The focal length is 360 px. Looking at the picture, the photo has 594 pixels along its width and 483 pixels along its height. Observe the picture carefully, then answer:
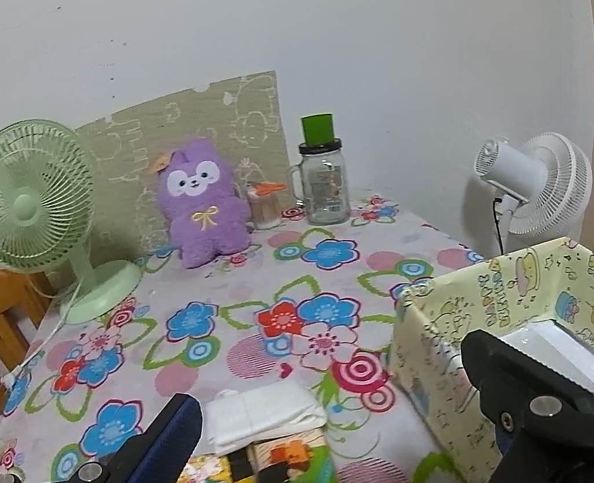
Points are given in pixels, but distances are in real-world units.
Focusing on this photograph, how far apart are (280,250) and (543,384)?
1.658ft

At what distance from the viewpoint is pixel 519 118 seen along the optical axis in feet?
2.628

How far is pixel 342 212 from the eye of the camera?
60.8 centimetres

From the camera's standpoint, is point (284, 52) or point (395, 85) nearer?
point (284, 52)

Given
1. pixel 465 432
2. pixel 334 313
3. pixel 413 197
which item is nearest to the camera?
pixel 465 432

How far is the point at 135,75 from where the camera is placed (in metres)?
0.552

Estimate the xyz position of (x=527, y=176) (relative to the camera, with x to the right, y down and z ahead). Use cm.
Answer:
(49.3, -16.2, 65.3)

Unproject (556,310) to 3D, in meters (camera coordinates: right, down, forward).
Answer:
(0.258, 0.061, 0.282)

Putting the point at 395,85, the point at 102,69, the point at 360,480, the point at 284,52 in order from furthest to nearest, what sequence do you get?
the point at 395,85
the point at 284,52
the point at 102,69
the point at 360,480

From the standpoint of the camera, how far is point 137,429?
0.286 m

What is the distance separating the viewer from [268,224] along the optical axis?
652mm

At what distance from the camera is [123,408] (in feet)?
1.026

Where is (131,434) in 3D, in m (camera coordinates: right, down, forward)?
(-0.169, 0.177, 0.281)

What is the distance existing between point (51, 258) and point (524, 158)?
0.903 meters

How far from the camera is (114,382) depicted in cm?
35.2

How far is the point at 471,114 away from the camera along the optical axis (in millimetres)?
764

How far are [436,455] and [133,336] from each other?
1.278 ft

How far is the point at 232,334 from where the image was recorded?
39.1 centimetres

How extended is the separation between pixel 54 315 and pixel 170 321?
292 mm

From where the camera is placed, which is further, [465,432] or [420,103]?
[420,103]

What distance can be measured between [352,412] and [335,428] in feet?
0.068

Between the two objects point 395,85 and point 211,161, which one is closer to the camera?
point 211,161

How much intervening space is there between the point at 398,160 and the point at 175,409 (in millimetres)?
754
